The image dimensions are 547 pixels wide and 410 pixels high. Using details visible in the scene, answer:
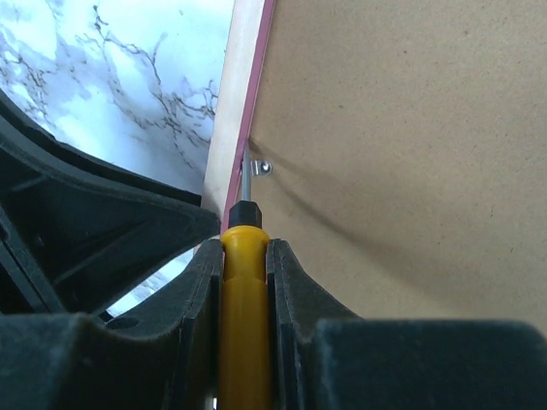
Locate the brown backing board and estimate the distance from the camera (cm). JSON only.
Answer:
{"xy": [400, 141], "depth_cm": 15.3}

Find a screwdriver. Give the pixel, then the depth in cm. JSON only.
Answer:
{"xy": [245, 343], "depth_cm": 9.9}

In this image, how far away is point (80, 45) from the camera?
0.776ft

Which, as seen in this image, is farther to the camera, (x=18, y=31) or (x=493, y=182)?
(x=18, y=31)

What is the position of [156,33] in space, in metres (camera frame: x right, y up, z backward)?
(-0.065, 0.095, -0.206)

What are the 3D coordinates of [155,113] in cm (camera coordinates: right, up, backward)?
(-7.0, 5.4, -22.4)

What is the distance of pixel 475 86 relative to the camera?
135 mm

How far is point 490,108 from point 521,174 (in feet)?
0.087

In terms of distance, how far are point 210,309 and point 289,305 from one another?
2.1 centimetres

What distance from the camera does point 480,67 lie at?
13.3 centimetres

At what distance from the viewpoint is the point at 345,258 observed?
18.1 cm

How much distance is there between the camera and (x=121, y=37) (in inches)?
8.63

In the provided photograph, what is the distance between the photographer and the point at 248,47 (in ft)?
0.554

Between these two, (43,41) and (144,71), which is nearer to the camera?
(144,71)

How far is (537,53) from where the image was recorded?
12.5cm

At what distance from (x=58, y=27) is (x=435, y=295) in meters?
0.272

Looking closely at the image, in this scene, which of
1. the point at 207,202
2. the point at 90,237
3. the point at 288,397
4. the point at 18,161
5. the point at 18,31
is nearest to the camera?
the point at 288,397

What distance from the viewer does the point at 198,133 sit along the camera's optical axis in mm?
214

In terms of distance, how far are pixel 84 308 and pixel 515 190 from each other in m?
0.176
